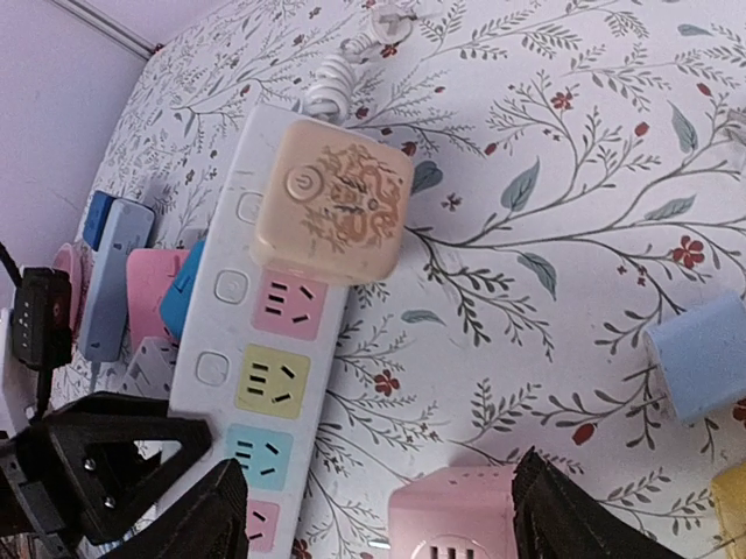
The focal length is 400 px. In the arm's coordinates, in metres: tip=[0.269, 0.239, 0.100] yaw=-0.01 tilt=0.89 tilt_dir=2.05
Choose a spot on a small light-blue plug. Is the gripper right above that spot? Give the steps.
Small light-blue plug: pixel (699, 355)
Spot straight below the gripper: (482, 442)
Gap right in the image ≈ 0.097 m
Gap up in the image ≈ 0.025 m
Image right, in the arm's axes = (cos(yaw), sin(yaw)) = (cos(-0.01), sin(-0.01)) = (1.000, -0.010)
Image up, in the arm's axes = (-sin(yaw), cos(yaw)) = (0.010, 1.000)
Move = gap right * image right + gap up * image up = 0.097 * (1.000, -0.010) + 0.025 * (0.010, 1.000) = (0.097, 0.024) m
Target = tip + move = (0.269, 0.239) + (0.097, 0.024) = (0.366, 0.263) m
Length of the move = sqrt(0.097^2 + 0.024^2) = 0.100 m
Lined up (within 0.02 m)? 0.100 >= 0.02, so no
